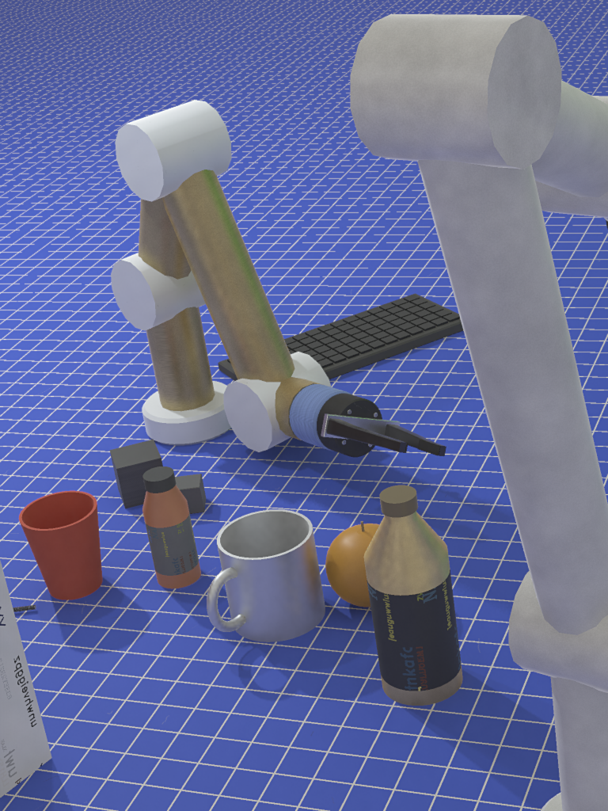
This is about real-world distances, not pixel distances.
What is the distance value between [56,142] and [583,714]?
2.33m

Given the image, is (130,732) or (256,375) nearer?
(130,732)

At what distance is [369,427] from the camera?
5.310 feet

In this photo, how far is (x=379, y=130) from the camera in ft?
2.59

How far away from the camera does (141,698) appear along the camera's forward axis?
1.37 metres

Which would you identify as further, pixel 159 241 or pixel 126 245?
pixel 126 245

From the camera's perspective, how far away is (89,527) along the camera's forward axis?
1.51 metres

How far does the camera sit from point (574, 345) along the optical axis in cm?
190.7

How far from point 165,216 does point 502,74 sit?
963mm

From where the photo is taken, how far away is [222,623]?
1396 mm

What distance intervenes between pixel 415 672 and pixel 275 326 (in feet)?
1.76

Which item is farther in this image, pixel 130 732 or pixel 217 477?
pixel 217 477

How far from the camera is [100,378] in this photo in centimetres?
202.4

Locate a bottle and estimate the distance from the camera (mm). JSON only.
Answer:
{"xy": [169, 530], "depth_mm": 1499}

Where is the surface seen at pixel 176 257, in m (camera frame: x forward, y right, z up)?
(1.718, -0.141, 0.163)

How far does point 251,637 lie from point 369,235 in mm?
1068

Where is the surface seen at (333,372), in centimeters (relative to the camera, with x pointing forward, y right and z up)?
(191.6, 3.6, 4.0)

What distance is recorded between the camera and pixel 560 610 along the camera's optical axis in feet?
3.22
